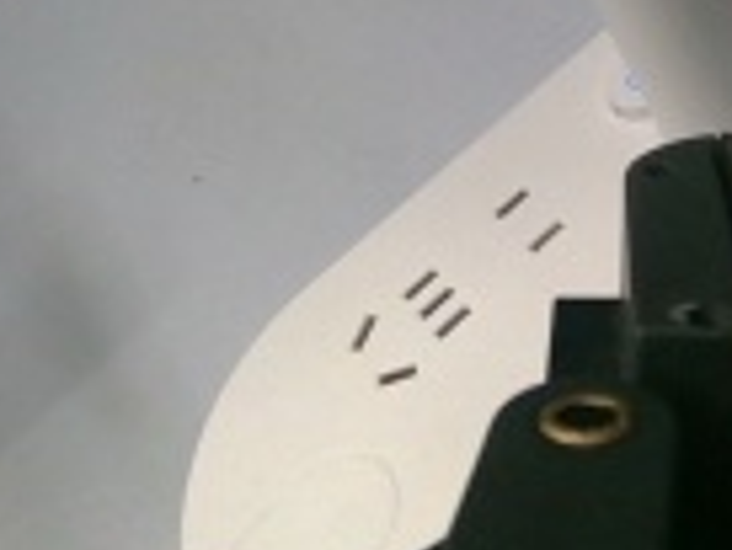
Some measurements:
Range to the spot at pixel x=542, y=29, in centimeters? 29.8 cm
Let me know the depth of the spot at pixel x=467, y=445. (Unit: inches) 8.3 in
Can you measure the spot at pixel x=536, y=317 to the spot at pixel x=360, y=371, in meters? 0.037 m
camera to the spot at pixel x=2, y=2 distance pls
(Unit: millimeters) 440 mm
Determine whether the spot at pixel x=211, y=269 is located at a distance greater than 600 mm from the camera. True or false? false
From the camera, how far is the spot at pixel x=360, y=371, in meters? 0.231 m
